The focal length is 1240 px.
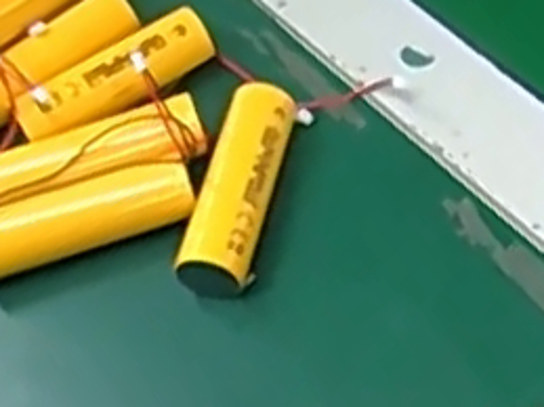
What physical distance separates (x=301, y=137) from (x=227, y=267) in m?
0.063

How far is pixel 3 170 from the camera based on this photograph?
0.417 m

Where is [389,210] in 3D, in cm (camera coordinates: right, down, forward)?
(3.8, 0.2, 40.5)

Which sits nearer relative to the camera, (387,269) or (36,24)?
(387,269)

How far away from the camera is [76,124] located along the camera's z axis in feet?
1.410

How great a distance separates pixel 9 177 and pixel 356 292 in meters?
0.118

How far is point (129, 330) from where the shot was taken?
1.357ft

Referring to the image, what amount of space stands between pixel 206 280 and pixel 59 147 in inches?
2.73

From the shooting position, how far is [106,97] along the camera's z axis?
43.0 centimetres

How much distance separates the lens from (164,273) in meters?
0.413

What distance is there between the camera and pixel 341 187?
41.6cm

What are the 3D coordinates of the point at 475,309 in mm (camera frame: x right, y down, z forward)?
(63, 33, 381)

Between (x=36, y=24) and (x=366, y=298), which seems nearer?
(x=366, y=298)

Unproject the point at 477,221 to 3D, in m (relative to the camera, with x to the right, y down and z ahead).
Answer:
(0.066, 0.006, 0.397)

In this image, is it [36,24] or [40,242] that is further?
[36,24]

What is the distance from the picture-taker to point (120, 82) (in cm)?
43.0

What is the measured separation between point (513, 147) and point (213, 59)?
0.371 ft

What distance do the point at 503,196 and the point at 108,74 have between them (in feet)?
0.461

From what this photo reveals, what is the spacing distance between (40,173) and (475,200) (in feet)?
0.462

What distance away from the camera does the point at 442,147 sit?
41.5 cm

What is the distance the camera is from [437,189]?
1.333 ft
